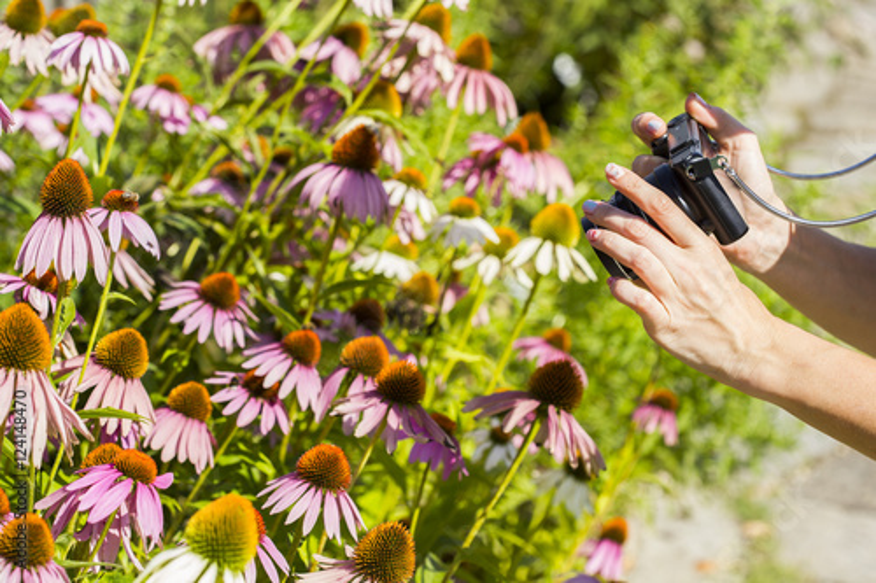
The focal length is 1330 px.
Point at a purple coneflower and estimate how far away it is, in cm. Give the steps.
Pixel: (551, 408)
Edge pixels: (503, 391), (603, 461)
Size in pixels = √((603 − 503)² + (461 − 391)²) = 122 px
Actual size ≈ 7.9 cm
Distance from the camera = focal length × actual size / size in pixels = 1330 × 7.9 / 122 = 86.1 cm
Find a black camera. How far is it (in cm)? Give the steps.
Pixel: (684, 188)
Edge pixels: (633, 277), (710, 139)
Size in pixels = √((710 − 633)² + (277 − 139)²) = 158 px
Actual size ≈ 9.6 cm
Distance from the camera = focal length × actual size / size in pixels = 1330 × 9.6 / 158 = 80.8 cm
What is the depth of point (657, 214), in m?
0.78
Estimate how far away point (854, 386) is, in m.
0.81
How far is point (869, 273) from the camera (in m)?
0.98
